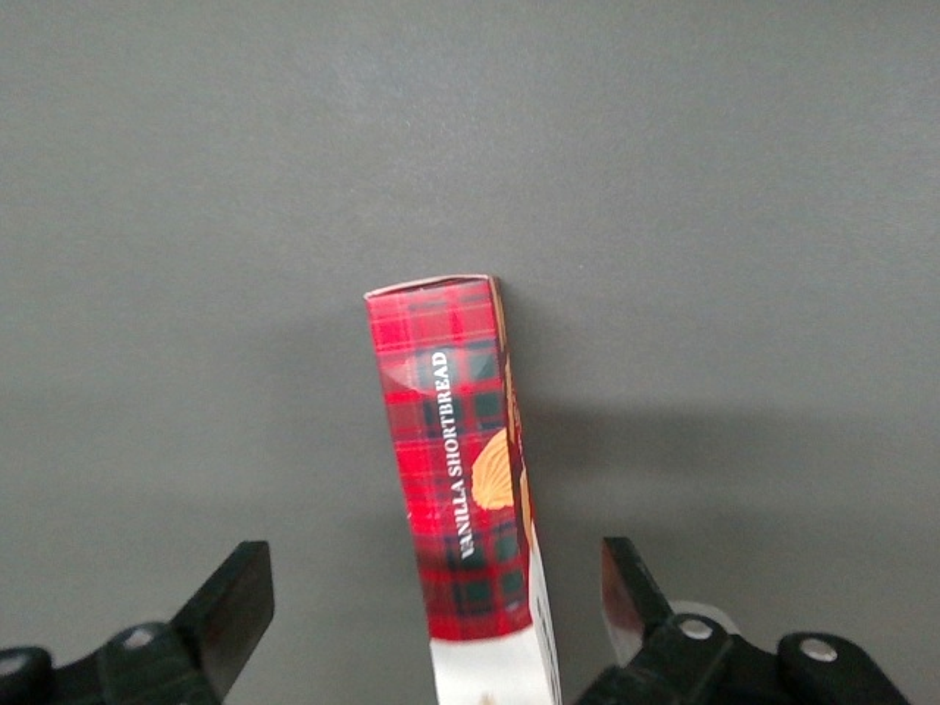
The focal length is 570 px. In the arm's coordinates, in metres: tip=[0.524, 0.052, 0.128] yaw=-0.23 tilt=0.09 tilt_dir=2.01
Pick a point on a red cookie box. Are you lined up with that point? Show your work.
Red cookie box: at (457, 472)
Where the gripper would land: (441, 510)
Gap right in the image: about 0.005 m
Gap up in the image: about 0.014 m
Image right, in the arm's axes = (cos(yaw), sin(yaw)) = (cos(-0.23), sin(-0.23)) = (0.974, -0.228)
Image up, in the arm's axes = (-sin(yaw), cos(yaw)) = (0.228, 0.974)
Move = gap right * image right + gap up * image up = 0.005 * (0.974, -0.228) + 0.014 * (0.228, 0.974) = (0.008, 0.012) m
Goal = tip + move = (0.524, 0.052) + (0.008, 0.012) = (0.532, 0.064) m
Distance to move = sqrt(0.008^2 + 0.012^2) = 0.014 m
Lined up (within 0.02 m)? 0.014 < 0.02, so yes
